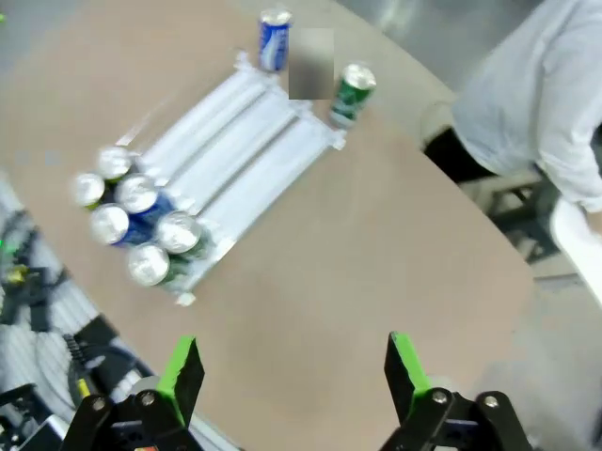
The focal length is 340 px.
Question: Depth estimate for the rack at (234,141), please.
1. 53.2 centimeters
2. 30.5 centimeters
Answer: 1.

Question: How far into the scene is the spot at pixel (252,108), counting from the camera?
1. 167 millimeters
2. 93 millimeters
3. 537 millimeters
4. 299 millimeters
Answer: 3.

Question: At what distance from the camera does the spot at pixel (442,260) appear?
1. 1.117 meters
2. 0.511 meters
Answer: 2.

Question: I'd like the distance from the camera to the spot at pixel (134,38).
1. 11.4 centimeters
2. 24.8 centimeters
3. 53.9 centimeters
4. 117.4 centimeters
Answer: 3.

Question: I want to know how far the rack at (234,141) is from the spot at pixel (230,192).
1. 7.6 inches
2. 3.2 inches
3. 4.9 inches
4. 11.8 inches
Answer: 2.

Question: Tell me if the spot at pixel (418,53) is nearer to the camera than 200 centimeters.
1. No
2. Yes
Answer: 2.

